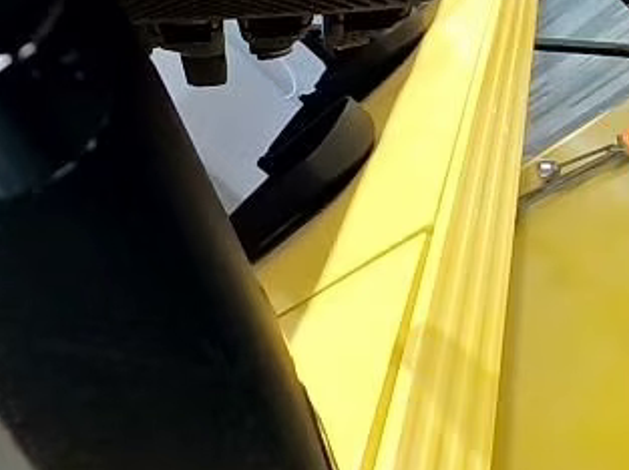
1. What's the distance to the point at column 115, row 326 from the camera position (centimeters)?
5.8
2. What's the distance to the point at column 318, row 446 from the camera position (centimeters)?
8.5
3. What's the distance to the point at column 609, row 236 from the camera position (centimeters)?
77.7
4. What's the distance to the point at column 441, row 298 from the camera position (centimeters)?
31.7
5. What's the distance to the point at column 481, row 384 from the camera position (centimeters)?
30.6
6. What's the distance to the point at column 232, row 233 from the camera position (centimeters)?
6.8
